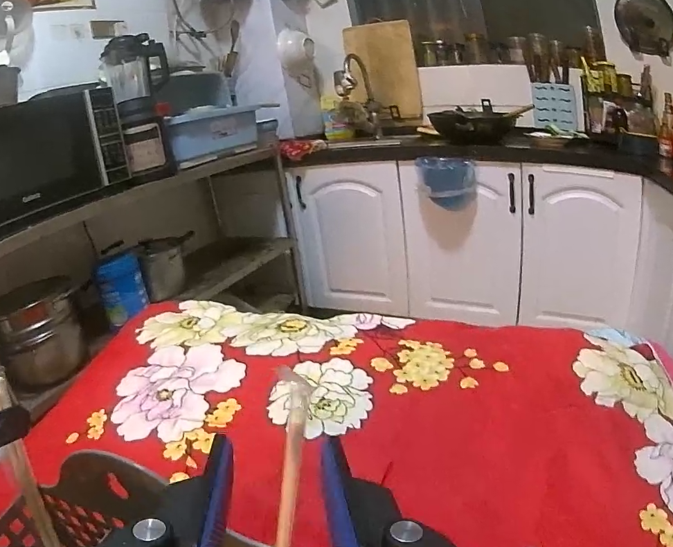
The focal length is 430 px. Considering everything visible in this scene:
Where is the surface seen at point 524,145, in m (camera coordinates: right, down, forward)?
(0.603, -0.422, 1.226)

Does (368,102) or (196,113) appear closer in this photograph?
(196,113)

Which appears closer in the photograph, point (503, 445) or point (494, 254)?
point (503, 445)

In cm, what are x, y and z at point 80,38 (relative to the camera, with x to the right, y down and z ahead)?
(-81.5, -85.8, 110.4)

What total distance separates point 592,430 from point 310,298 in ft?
4.842

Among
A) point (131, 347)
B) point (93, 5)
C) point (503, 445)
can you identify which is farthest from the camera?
point (93, 5)

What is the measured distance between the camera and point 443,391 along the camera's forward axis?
40.1 centimetres

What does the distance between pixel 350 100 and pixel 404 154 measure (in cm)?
50.3

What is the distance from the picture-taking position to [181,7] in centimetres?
146.7

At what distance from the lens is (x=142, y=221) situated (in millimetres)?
1414

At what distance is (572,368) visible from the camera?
405 millimetres

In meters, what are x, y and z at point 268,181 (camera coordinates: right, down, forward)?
(-0.249, -0.355, 1.592)

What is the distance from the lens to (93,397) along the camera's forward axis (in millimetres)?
453

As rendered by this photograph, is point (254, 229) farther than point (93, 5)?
Yes

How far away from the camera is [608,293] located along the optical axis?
3.975 feet

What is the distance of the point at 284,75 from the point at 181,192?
0.677 metres

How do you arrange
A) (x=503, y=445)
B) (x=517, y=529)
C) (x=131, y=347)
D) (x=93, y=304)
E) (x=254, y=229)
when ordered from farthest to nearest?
1. (x=254, y=229)
2. (x=93, y=304)
3. (x=131, y=347)
4. (x=503, y=445)
5. (x=517, y=529)

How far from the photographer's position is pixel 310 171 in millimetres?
1532

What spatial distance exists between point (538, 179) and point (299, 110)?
42.49 inches

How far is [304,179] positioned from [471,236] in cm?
63.1

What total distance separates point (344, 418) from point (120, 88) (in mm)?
1086

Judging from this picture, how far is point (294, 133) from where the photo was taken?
1800mm

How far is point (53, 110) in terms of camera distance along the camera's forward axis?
75.4 cm
